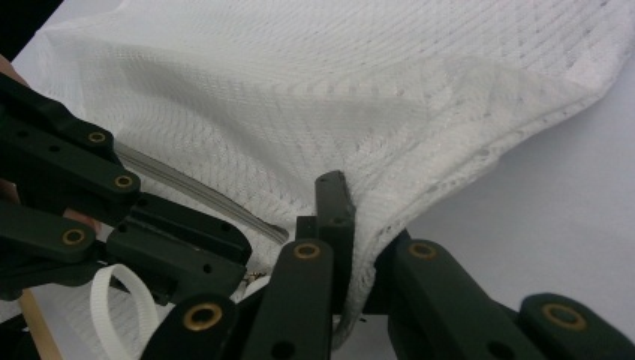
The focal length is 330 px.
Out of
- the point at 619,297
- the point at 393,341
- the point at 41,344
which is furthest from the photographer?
the point at 41,344

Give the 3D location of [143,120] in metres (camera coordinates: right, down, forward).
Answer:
(-0.104, -0.035, 0.194)

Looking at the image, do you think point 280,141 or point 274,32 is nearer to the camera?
point 280,141

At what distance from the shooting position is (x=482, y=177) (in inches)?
4.80

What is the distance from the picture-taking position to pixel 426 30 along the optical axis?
0.148 meters

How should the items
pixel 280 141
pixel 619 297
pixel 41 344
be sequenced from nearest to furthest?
pixel 619 297 < pixel 280 141 < pixel 41 344

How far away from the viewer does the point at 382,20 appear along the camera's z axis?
0.170 meters

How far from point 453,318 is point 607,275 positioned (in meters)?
0.082

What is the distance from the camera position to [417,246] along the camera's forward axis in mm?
73

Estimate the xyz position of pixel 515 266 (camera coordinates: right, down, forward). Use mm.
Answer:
(66, 29, 107)

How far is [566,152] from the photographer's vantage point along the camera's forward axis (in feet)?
0.373

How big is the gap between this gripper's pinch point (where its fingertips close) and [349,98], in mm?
37

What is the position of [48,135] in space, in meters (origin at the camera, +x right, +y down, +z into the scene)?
(-0.084, -0.014, 0.101)

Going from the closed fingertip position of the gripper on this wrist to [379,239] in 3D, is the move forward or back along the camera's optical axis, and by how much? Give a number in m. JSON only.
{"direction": "back", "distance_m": 0.035}

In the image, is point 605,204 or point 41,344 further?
point 41,344

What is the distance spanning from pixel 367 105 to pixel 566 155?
0.236ft

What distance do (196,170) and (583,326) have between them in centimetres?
15.7

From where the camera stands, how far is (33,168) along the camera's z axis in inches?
3.92

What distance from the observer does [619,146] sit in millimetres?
108

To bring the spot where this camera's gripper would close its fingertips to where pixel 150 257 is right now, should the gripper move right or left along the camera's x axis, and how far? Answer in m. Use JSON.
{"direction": "left", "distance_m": 0.050}

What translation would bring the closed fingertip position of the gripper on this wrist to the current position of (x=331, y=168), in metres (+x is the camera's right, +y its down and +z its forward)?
(-0.003, -0.011, 0.007)

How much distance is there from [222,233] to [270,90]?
79 millimetres

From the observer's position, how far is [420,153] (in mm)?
91

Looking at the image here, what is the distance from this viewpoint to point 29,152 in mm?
96

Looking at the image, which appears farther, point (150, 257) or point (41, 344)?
point (41, 344)

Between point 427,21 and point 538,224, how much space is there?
4.07 inches

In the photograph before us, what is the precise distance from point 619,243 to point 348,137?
0.091 metres
